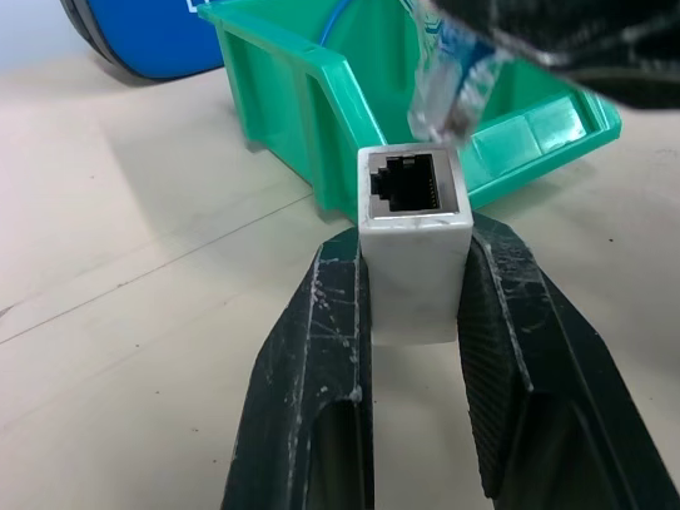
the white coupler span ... 3.7 cm
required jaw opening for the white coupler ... 1.7 cm
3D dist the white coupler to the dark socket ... 1.4 cm
